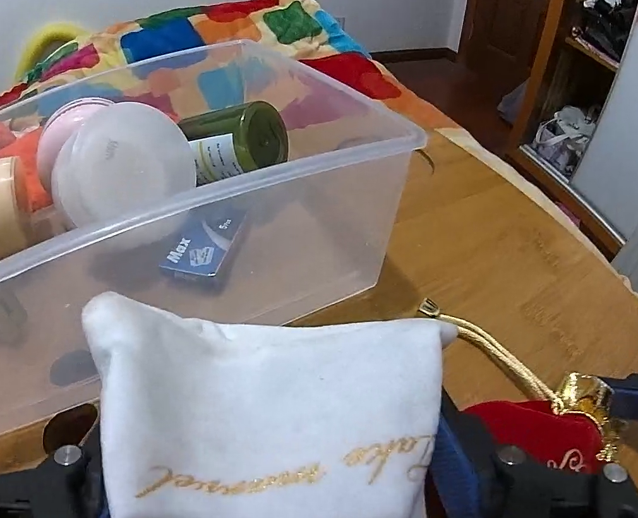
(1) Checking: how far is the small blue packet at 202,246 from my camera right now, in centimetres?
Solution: Approximately 10.1 centimetres.
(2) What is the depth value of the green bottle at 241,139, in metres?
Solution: Estimated at 0.169 metres.
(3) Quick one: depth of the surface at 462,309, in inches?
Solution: It's roughly 6.7 inches from the lens.
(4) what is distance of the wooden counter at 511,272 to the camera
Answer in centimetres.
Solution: Estimated at 18.9 centimetres.
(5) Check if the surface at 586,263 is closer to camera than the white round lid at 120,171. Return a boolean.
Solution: False
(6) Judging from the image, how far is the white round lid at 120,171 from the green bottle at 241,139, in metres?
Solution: The distance is about 0.056 metres.
